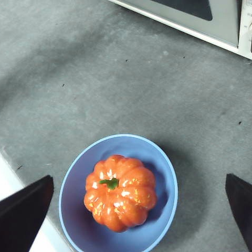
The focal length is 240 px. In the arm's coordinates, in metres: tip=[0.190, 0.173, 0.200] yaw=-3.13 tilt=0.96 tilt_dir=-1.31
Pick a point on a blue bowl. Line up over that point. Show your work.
Blue bowl: at (161, 171)
Going straight down, the gripper lands at: (189, 230)
Offset right in the image ≈ -0.024 m
Offset up in the image ≈ 0.064 m
Image right, in the arm's axes = (cos(yaw), sin(yaw)) = (cos(-3.13), sin(-3.13)) = (-1.000, -0.012)
Image up, in the arm's axes = (-sin(yaw), cos(yaw)) = (0.012, -1.000)
Move = offset right × image right + offset up × image up = -0.024 × (-1.000, -0.012) + 0.064 × (0.012, -1.000) = (0.025, -0.064) m
New position = tip + move = (0.190, 0.173) + (0.025, -0.064) = (0.215, 0.109) m
Distance to move = √(0.025² + (-0.064)²) = 0.069 m
Lined up before moving (within 0.02 m)? 0.069 ≥ 0.02, so no
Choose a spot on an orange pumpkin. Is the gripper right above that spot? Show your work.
Orange pumpkin: at (118, 192)
Going straight down, the gripper lands at: (189, 230)
Offset right in the image ≈ -0.063 m
Offset up in the image ≈ 0.032 m
Image right, in the arm's axes = (cos(yaw), sin(yaw)) = (cos(-3.13), sin(-3.13)) = (-1.000, -0.012)
Image up, in the arm's axes = (-sin(yaw), cos(yaw)) = (0.012, -1.000)
Move = offset right × image right + offset up × image up = -0.063 × (-1.000, -0.012) + 0.032 × (0.012, -1.000) = (0.063, -0.031) m
New position = tip + move = (0.190, 0.173) + (0.063, -0.031) = (0.253, 0.142) m
Distance to move = √(0.063² + (-0.031)²) = 0.070 m
Lined up (within 0.02 m)? 0.070 ≥ 0.02, so no
